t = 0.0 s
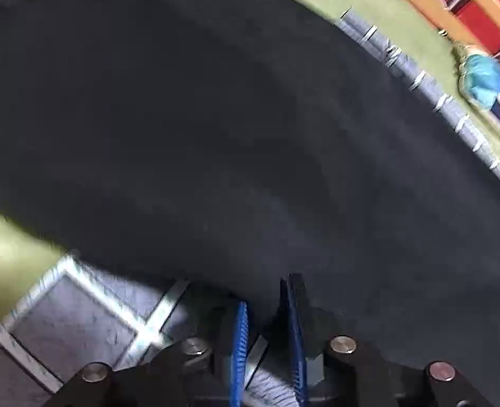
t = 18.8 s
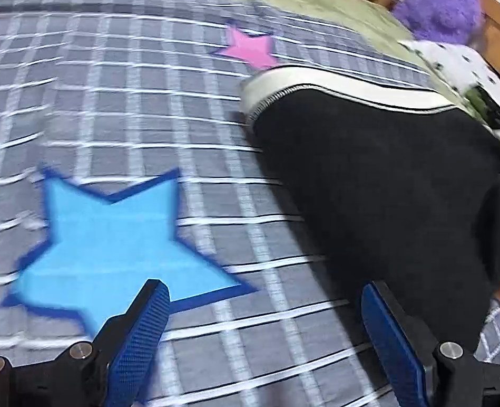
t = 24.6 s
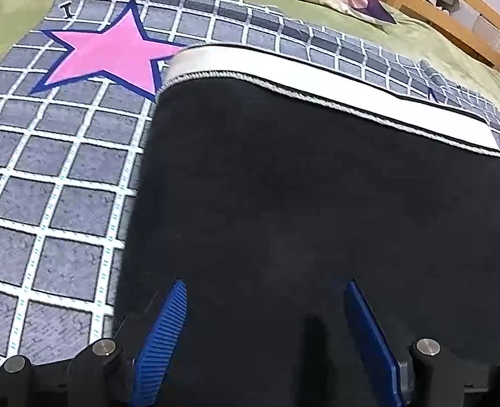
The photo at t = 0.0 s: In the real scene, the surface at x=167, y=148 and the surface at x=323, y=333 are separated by 10.1 centimetres, point to point.
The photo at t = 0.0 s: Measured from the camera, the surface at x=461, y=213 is 25.3 centimetres away.
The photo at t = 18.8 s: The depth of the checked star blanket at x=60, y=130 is 23.2 centimetres.
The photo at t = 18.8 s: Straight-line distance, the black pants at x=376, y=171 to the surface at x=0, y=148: 29.5 centimetres.
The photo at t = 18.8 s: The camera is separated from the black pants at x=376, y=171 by 23.0 centimetres.
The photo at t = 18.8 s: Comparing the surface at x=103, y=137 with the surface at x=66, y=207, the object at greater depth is the surface at x=103, y=137.
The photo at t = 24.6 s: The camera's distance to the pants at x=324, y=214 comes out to 17.4 centimetres.
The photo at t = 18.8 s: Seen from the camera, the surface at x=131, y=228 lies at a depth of 20.7 centimetres.
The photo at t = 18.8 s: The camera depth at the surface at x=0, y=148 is 19.8 centimetres.
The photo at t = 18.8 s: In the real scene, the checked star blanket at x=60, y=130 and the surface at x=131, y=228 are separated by 11.3 centimetres, point to point.
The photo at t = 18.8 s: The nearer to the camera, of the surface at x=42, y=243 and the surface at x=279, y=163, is the surface at x=42, y=243.
